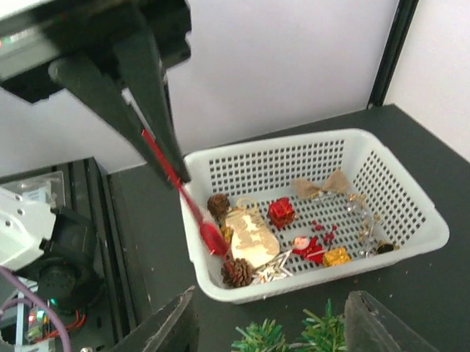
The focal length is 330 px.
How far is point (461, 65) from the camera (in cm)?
66.5
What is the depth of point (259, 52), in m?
0.664
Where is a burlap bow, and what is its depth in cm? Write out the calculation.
Position in the image: (337, 184)
Endpoints: (296, 191), (347, 180)
Apparent span = sqrt((347 - 296)^2 + (191 - 180)^2) = 52 px
True span: about 10.2 cm
Depth = focal length * true span / apparent span = 330 * 10.2 / 52 = 64.7 cm
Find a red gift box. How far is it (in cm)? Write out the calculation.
Position in the image: (281, 213)
Endpoints: (275, 201), (286, 224)
Apparent span = sqrt((286 - 275)^2 + (224 - 201)^2) = 25 px
True span: about 4.2 cm
Depth = focal length * true span / apparent span = 330 * 4.2 / 25 = 55.4 cm
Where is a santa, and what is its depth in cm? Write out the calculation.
Position in the image: (305, 246)
Endpoints: (293, 242), (324, 252)
Apparent span = sqrt((324 - 293)^2 + (252 - 242)^2) = 33 px
True span: about 5.2 cm
Depth = focal length * true span / apparent span = 330 * 5.2 / 33 = 52.0 cm
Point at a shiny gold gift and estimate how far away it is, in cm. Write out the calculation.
Position in the image: (337, 256)
Endpoints: (324, 260), (347, 253)
Apparent span = sqrt((347 - 324)^2 + (260 - 253)^2) = 24 px
True span: about 3.7 cm
Depth = focal length * true span / apparent span = 330 * 3.7 / 24 = 50.9 cm
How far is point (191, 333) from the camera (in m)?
0.086
